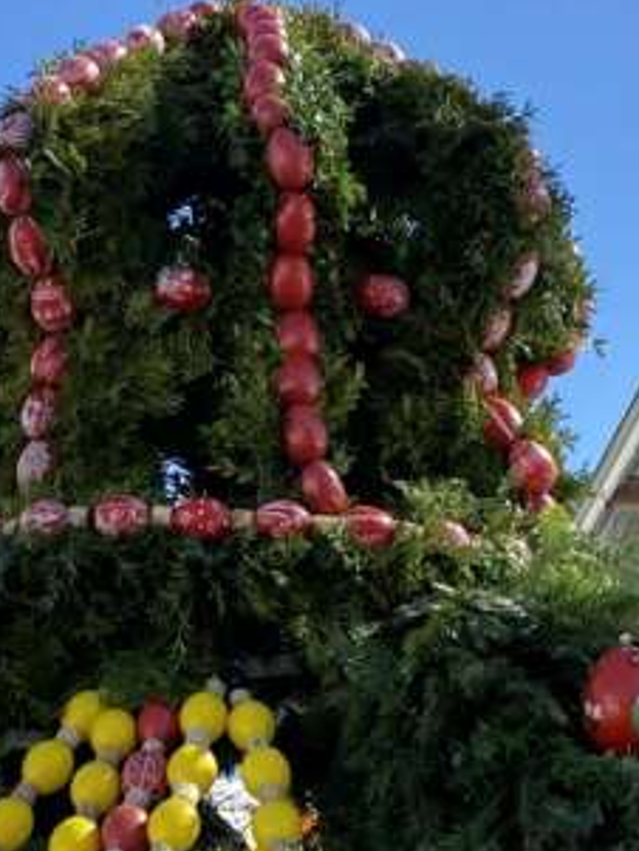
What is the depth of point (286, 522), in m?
3.506
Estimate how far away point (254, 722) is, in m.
3.473
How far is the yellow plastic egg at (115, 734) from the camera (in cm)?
349.9
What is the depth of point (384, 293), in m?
3.834
